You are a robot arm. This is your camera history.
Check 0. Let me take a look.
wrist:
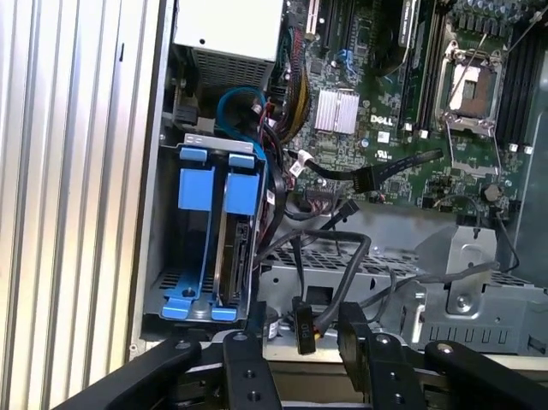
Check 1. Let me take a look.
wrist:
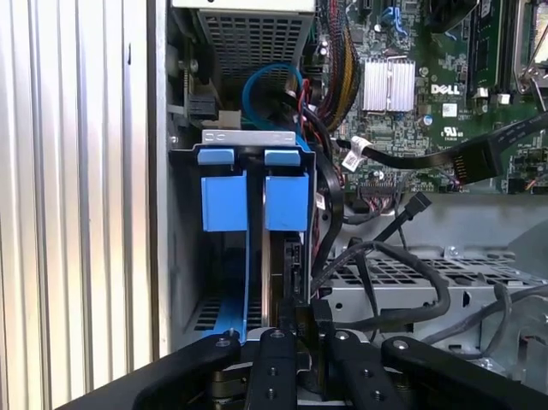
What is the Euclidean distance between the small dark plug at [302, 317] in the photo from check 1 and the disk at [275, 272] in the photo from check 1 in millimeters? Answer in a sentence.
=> distance from the small dark plug at [302, 317] in the photo from check 1 to the disk at [275, 272] in the photo from check 1 is roughly 27 millimeters
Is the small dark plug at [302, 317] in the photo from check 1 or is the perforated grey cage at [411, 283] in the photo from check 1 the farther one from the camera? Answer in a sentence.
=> Depth comparison of the small dark plug at [302, 317] in the photo from check 1 and the perforated grey cage at [411, 283] in the photo from check 1: the farther is the perforated grey cage.
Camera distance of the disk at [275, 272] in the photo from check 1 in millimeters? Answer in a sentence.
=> The z-distance from the camera to the disk at [275, 272] in the photo from check 1 is 171 millimeters.
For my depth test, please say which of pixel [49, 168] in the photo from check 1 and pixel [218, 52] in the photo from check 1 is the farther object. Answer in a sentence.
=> Seen from the camera, of pixel [49, 168] in the photo from check 1 and pixel [218, 52] in the photo from check 1 the further one is pixel [49, 168] in the photo from check 1.
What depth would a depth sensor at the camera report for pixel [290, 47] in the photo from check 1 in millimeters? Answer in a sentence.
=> Pixel [290, 47] in the photo from check 1 is at a depth of 182 millimeters.
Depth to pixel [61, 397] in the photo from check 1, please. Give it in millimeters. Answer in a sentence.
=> Pixel [61, 397] in the photo from check 1 is at a depth of 323 millimeters.
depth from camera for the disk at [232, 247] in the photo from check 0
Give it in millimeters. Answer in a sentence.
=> The camera is separated from the disk at [232, 247] in the photo from check 0 by 229 millimeters.
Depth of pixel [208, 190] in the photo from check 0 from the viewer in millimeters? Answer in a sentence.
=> The camera sees pixel [208, 190] in the photo from check 0 at a depth of 218 millimeters.
